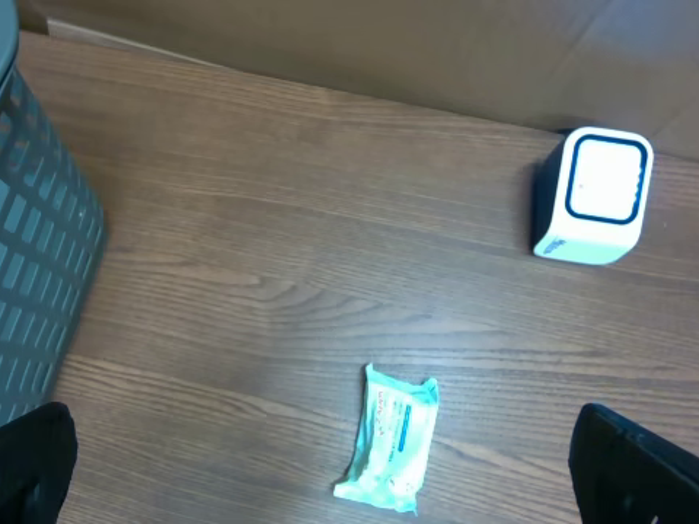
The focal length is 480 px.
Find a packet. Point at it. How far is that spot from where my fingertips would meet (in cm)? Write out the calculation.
Where the fingertips would meet: pixel (311, 431), depth ≈ 9.5 cm
Packet: pixel (382, 482), depth ≈ 43.0 cm
Forward = object depth - fingertip depth = 43.0 - 9.5 = 33.5 cm
Right of the fingertips ≈ 6.1 cm
Down from the fingertips ≈ 16.5 cm
Total distance = √(forward² + right² + down²) = √(33.5² + 6.1² + 16.5²) = 37.8 cm
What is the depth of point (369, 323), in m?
0.501
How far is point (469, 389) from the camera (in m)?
0.481
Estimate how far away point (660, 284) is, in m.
0.516
